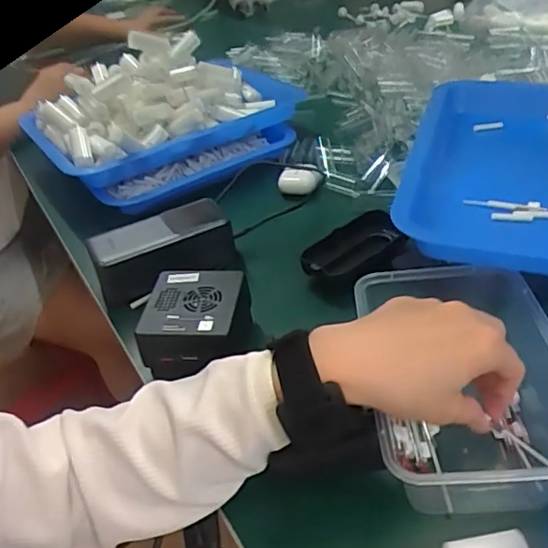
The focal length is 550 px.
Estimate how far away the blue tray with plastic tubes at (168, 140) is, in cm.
67.9
